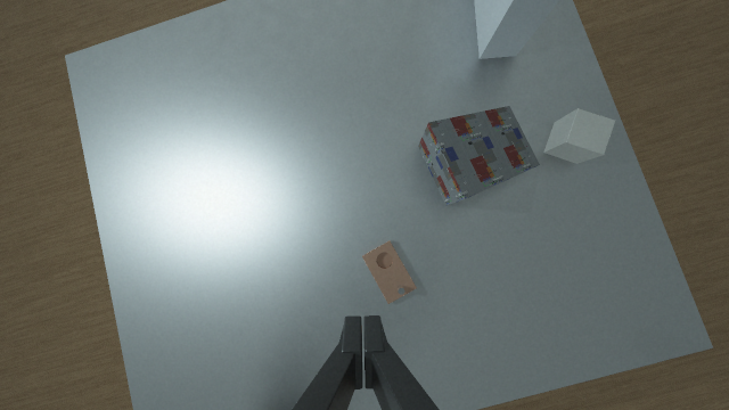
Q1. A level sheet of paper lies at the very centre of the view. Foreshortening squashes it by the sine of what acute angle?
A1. 84°

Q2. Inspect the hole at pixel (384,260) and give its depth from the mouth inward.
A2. 9 millimetres

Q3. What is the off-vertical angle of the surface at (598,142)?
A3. 90°

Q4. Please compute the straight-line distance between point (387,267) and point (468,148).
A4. 182 millimetres

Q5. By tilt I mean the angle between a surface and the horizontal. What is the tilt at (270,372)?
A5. 0°

